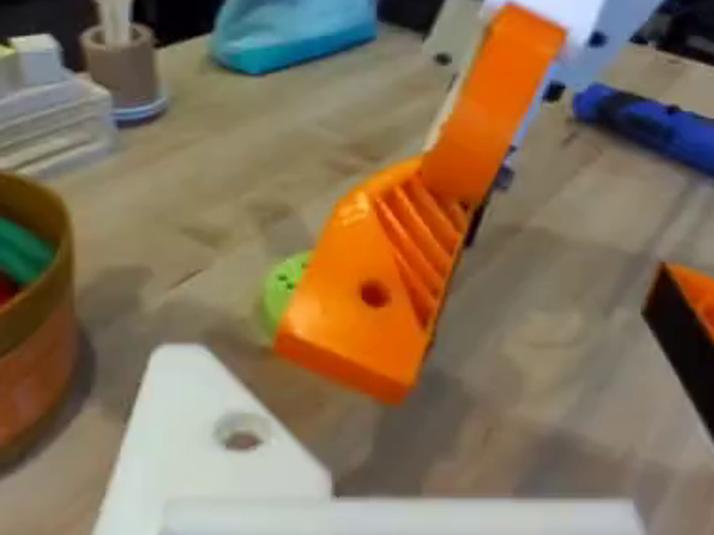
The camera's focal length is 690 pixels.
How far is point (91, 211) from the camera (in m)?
0.494
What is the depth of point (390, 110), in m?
0.674
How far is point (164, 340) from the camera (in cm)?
39.9
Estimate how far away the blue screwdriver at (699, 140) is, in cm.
59.5
